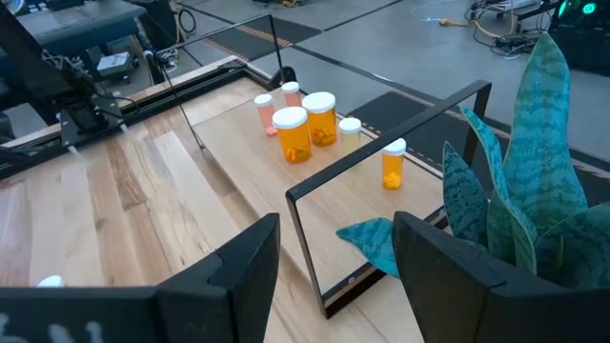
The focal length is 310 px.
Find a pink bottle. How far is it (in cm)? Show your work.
Position in the image: (263, 100)
Opposite edges: (261, 94), (275, 133)
Size in pixels = sqrt((275 - 261)^2 + (133 - 94)^2) = 41 px
True size: about 6.5 cm
Depth = focal length * true size / size in pixels = 310 * 6.5 / 41 = 49.1 cm
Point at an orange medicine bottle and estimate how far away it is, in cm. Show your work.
Position in the image: (291, 115)
Opposite edges: (288, 107), (295, 162)
Size in pixels = sqrt((295 - 288)^2 + (162 - 107)^2) = 55 px
True size: about 7.6 cm
Depth = focal length * true size / size in pixels = 310 * 7.6 / 55 = 42.8 cm
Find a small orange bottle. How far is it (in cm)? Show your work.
Position in the image: (318, 101)
Opposite edges: (318, 93), (320, 146)
Size in pixels = sqrt((320 - 318)^2 + (146 - 93)^2) = 53 px
True size: about 7.5 cm
Depth = focal length * true size / size in pixels = 310 * 7.5 / 53 = 43.9 cm
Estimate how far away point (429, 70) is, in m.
2.51
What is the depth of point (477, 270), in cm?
6.5
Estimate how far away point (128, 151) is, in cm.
61.3
